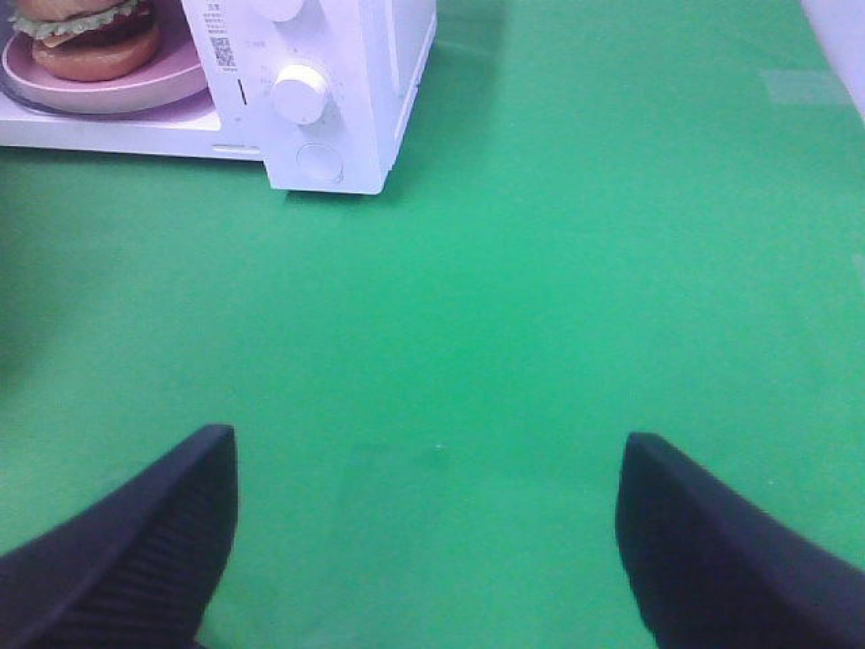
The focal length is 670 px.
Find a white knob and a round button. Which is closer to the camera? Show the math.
White knob: at (299, 93), depth ~ 45.1 cm
Round button: at (319, 161), depth ~ 50.9 cm
Depths: 45.1 < 50.9
Closer: white knob
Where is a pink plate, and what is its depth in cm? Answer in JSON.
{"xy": [172, 77], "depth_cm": 52.1}
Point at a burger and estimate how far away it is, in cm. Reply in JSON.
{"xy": [85, 39], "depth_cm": 52.5}
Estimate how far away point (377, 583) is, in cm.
34.9
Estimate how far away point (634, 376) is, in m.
0.42
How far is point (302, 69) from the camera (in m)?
0.45
